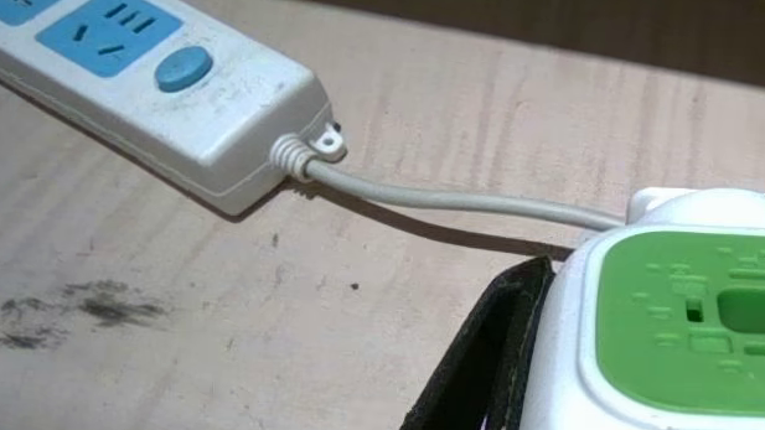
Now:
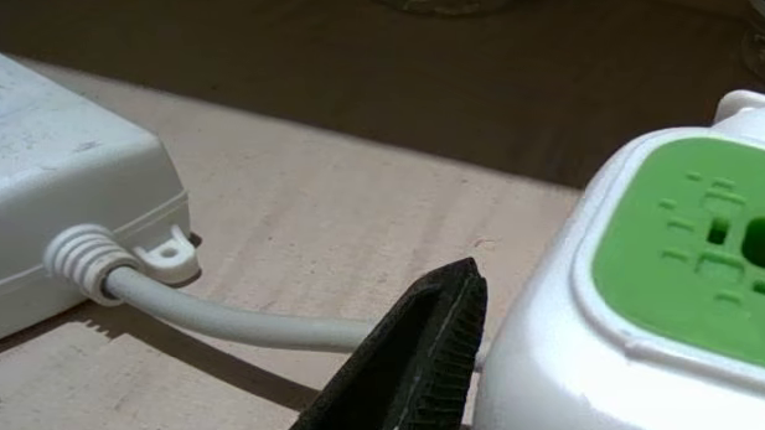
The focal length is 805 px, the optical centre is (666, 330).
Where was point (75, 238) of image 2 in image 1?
[283, 144]
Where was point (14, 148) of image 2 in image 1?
[242, 93]
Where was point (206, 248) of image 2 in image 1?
[348, 130]
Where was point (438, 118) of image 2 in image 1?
out of view
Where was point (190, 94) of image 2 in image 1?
out of view
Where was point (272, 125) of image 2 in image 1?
[359, 18]
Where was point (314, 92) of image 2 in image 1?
out of view
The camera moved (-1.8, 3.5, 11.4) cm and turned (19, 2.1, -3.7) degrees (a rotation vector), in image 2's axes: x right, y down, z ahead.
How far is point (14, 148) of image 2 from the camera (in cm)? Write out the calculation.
Match in image 1: (242, 93)
Lens distortion: small
Corrected for the turn = (242, 93) rotated by (-19, -2.1, 3.7) degrees = (231, 338)
Disparity in x = 231 - 14 = 217 px
Pixels from centre = 231 - 666 = -435 px
Depth = (focal length × move right - pixels from centre × move ahead) / disparity = (805 × (-1.8) - (-435) × 11.4) / 217 = (-1449 - (-4959)) / 217 = 3510 / 217 = 16.2 cm
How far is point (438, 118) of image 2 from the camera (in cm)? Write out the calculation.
Match in image 1: out of view, so can't triangulate
Depth ≈ 24.4 cm
